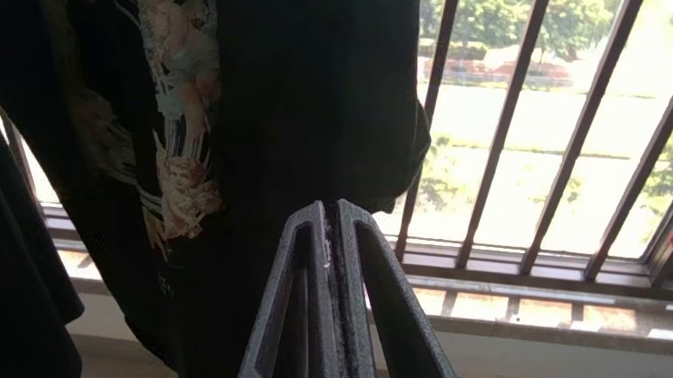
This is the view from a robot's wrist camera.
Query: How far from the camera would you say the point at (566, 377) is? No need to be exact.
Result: 4 ft.
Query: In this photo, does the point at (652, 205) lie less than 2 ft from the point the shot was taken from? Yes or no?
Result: No.
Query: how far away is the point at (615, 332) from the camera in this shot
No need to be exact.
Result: 4 ft.
